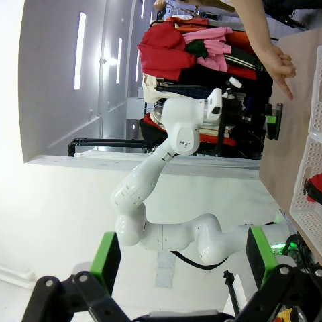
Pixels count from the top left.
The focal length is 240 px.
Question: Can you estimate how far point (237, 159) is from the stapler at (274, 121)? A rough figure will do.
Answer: around 1.6 metres

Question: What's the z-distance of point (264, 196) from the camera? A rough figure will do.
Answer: around 1.8 metres

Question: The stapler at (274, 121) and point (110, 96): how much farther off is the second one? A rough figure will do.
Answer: around 3.8 metres

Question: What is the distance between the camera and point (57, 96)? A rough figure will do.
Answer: around 2.6 metres

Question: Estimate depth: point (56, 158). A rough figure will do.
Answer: around 2.2 metres

